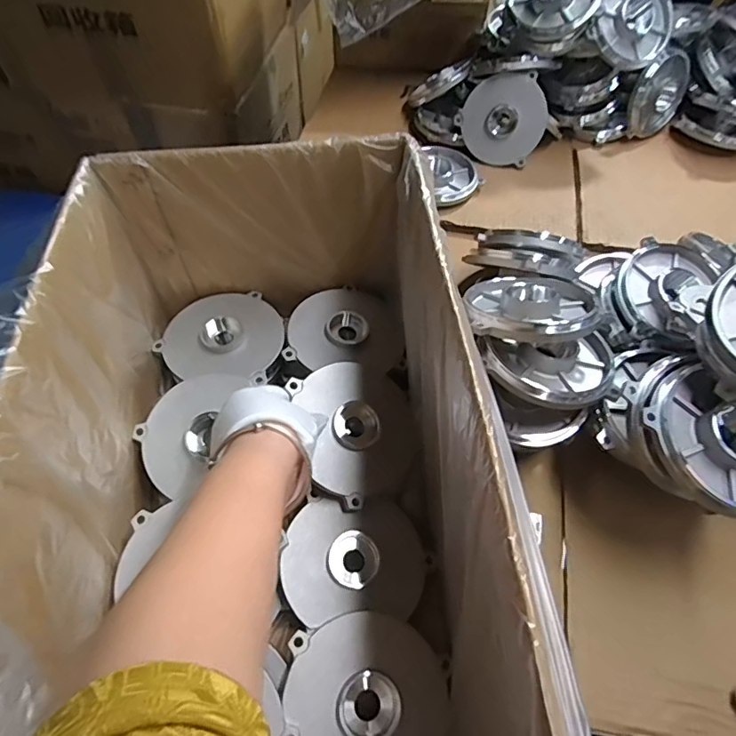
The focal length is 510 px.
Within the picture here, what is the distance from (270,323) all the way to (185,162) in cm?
16.2

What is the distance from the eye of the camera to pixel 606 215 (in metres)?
0.68

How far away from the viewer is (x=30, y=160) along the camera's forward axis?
1497 millimetres

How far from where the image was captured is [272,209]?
44.3cm

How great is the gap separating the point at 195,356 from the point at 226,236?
113 mm

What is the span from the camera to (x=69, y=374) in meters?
0.33

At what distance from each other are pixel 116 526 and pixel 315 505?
150mm

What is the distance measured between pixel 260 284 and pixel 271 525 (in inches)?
12.54

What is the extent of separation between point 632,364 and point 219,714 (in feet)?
1.39

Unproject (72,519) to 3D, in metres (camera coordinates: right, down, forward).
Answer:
(-0.189, 0.097, 0.326)

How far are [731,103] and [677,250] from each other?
1.151 feet

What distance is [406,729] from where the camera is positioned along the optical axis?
33.8cm

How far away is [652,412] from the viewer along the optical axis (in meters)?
0.36

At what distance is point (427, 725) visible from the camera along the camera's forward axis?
341 millimetres

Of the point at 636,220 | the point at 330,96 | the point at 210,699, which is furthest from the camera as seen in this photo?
the point at 330,96

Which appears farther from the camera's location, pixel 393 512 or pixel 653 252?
pixel 653 252

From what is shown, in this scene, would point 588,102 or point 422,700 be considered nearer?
point 422,700

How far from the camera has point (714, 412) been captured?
373mm

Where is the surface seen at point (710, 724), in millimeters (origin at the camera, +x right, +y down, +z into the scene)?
(251, 261, 373)

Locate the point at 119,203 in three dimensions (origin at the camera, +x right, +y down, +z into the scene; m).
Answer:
(-0.202, -0.134, 0.414)

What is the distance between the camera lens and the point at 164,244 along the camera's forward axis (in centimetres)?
46.4

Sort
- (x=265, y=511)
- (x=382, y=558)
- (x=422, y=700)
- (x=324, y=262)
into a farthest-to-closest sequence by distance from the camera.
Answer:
(x=324, y=262) > (x=382, y=558) > (x=422, y=700) > (x=265, y=511)

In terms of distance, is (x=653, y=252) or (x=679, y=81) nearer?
(x=653, y=252)
